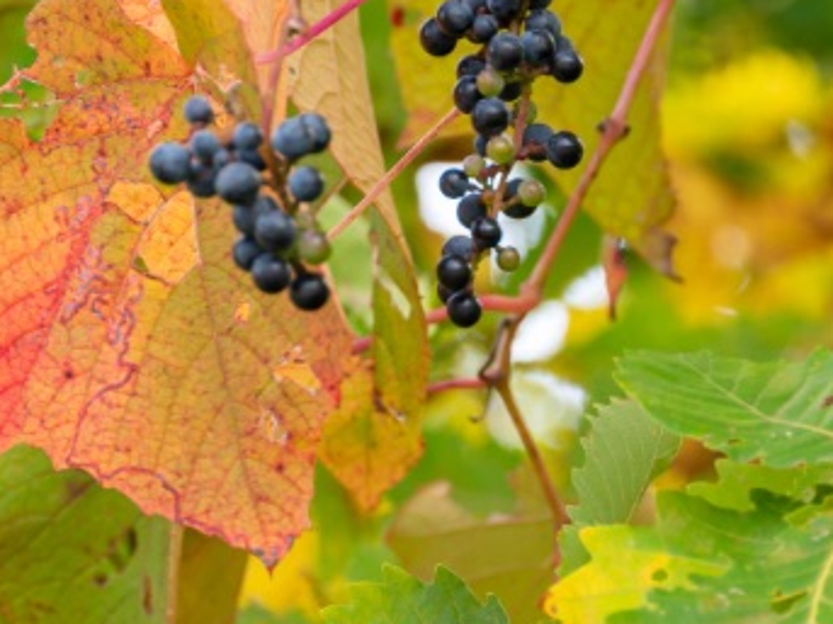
What does the wild grape at (258, 195) measure across (cm)? Roughly is fine. Just the number.
4

whats closer to the camera the grape stem at (669, 1) or the wild grape at (258, 195)
wild grape

